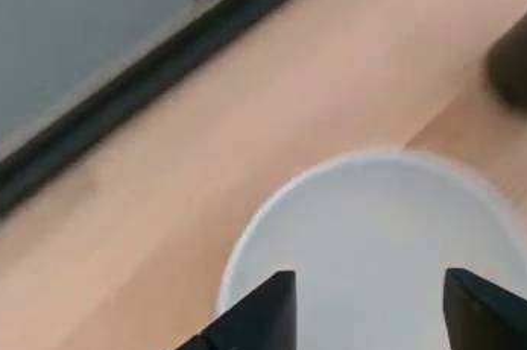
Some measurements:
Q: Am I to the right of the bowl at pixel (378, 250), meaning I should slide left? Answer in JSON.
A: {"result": false}
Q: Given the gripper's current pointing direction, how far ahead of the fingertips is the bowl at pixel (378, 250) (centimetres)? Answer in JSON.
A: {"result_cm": 15.3}
